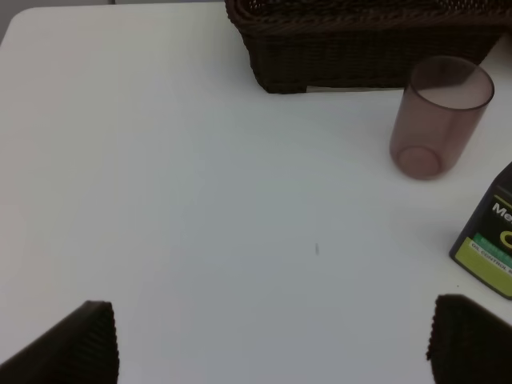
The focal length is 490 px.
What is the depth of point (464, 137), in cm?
42.9
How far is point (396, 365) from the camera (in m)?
0.362
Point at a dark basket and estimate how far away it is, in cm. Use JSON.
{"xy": [360, 49], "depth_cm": 50.5}
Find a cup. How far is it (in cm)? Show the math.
Pixel: (439, 118)
Opposite edges: (403, 172), (465, 60)
Span in the image = sqrt((465 - 403)**2 + (172 - 60)**2) = 128 px
Real span ~ 11.5 cm
Distance = focal length * real span / span in the image = 490 * 11.5 / 128 = 44.0 cm
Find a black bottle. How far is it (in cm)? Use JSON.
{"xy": [490, 244], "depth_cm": 37.3}
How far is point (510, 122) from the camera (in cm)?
53.3
